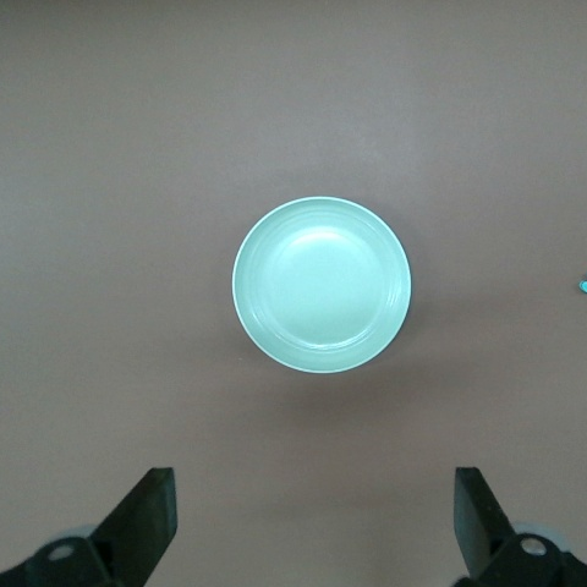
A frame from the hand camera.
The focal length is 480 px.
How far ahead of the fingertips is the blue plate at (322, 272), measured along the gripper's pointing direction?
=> 15.1 inches in the pointing direction.
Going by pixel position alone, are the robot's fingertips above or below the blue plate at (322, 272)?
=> In the photo, the robot's fingertips are below the blue plate at (322, 272).
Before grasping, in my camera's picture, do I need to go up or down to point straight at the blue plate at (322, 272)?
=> Head up to aim at the blue plate at (322, 272).
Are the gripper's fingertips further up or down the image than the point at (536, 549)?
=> In the image, the gripper's fingertips appear further up.
